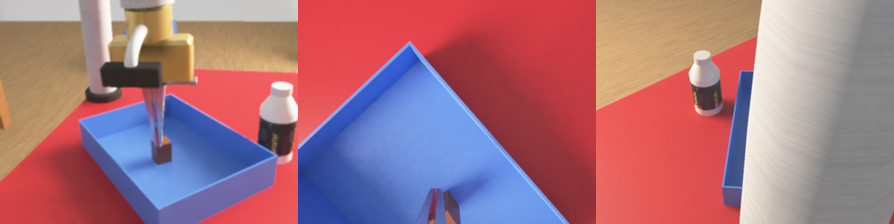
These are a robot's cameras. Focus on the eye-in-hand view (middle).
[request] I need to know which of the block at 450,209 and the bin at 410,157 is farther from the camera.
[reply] the bin
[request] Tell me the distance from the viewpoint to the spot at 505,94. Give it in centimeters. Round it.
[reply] 19 cm
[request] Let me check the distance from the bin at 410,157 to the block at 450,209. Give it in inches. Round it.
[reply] 3 in
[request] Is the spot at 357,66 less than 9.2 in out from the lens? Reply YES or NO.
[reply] YES
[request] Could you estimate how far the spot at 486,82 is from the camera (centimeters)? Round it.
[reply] 18 cm
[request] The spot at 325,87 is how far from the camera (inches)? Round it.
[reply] 7 in
